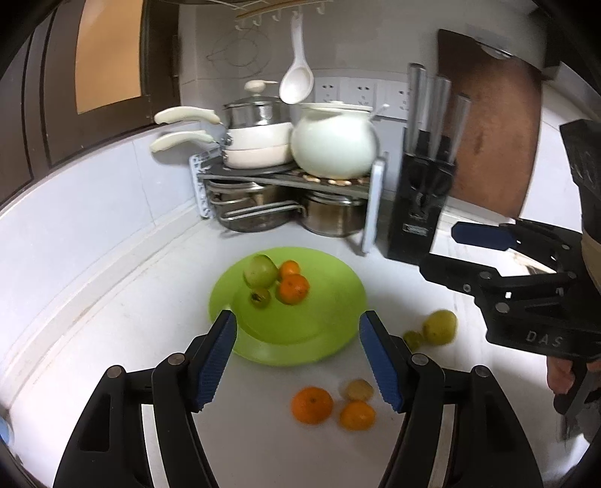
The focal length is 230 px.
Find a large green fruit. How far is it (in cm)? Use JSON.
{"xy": [259, 273], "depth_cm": 32.8}
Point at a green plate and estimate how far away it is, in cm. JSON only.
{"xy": [280, 334], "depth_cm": 28.3}
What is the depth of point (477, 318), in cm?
28.1
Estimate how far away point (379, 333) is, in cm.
9.2
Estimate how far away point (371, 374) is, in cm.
23.7
